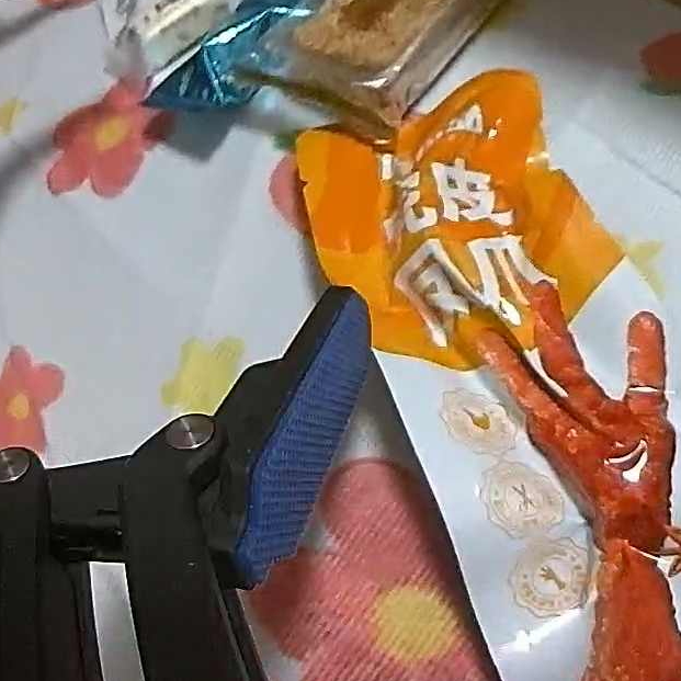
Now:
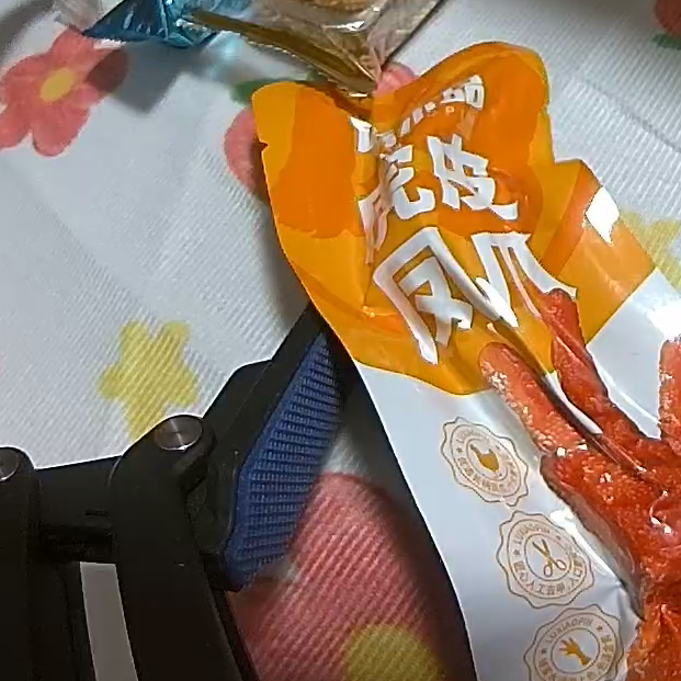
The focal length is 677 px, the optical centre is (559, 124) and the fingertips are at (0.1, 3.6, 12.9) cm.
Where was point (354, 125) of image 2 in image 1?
[379, 158]
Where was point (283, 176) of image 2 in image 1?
[320, 206]
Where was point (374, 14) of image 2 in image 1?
[395, 73]
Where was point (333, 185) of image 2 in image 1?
[362, 210]
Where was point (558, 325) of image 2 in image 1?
[543, 310]
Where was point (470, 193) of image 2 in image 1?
[470, 206]
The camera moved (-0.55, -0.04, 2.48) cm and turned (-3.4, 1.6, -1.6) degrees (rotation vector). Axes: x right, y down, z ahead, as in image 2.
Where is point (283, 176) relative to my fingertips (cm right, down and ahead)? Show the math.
Match in image 1: (320, 206)
Lens distortion: too large to triangulate
Depth by eye ≈ 12.3 cm
Right of the camera ≈ -5.3 cm
Down from the camera ≈ 1.0 cm
Offset = (right, down, depth) − fingertips = (-5.3, 1.0, 12.3) − (0.1, 3.6, 12.9) = (-5.4, -2.6, -0.6) cm
Between the fingers? no
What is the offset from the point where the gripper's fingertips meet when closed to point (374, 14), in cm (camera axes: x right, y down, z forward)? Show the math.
Match in image 1: (395, 73)
Lens distortion: too large to triangulate
Depth by eye ≈ 15.0 cm
Right of the camera ≈ -4.3 cm
Down from the camera ≈ -2.5 cm
Offset = (right, down, depth) − fingertips = (-4.3, -2.5, 15.0) − (0.1, 3.6, 12.9) = (-4.4, -6.1, 2.1) cm
Between the fingers? no
